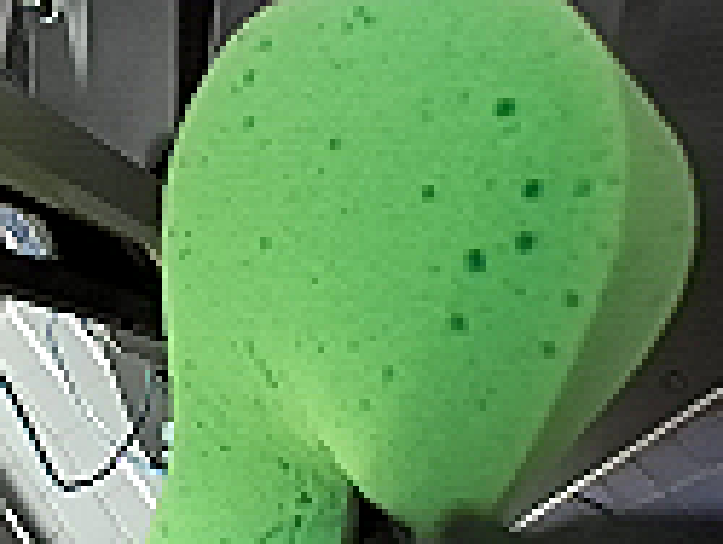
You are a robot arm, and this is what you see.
Of the spot at (691, 454) and the spot at (702, 43), which lies nearer to the camera?

spot at (702, 43)

between the spot at (720, 37) and the spot at (720, 483) which is further from camera

spot at (720, 483)

Estimate the distance from the camera to the spot at (662, 89). Use centimetres. Just the number.

27.7

How far would I have to move to get from the spot at (720, 37) to the spot at (691, 454) in a straight line, in centimetres? Just the number.

50.4

